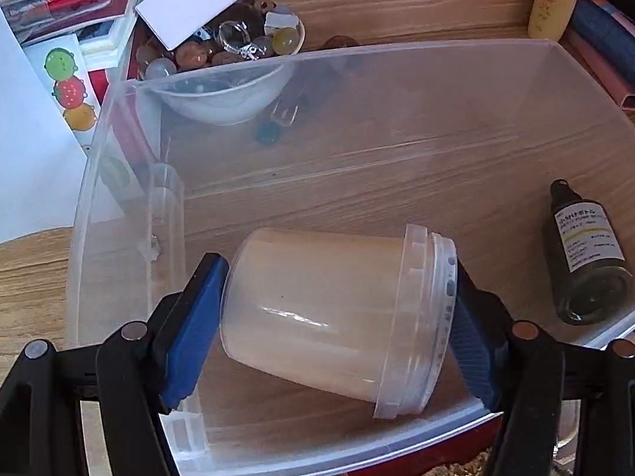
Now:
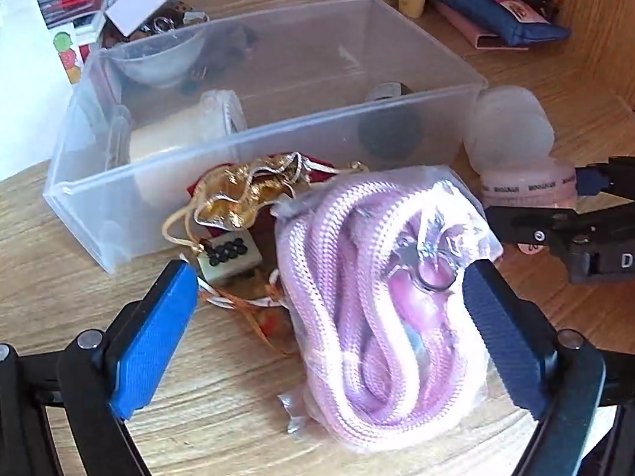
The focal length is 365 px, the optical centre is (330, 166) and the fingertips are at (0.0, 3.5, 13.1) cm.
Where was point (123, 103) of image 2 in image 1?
[165, 159]
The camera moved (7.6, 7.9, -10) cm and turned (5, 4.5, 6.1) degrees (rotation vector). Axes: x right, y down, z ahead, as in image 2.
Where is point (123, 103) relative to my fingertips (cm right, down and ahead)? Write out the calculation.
In image 1: (165, 159)
Lens distortion: too large to triangulate
Estimated depth ~ 29.3 cm
Right of the camera ~ -19.0 cm
Down from the camera ~ -5.7 cm
From the fingertips = (right, down, depth) - fingertips = (-19.0, -5.7, 29.3) - (0.0, 3.5, 13.1) = (-19.0, -9.2, 16.2) cm
If I closed now, would that point be between the fingertips? no
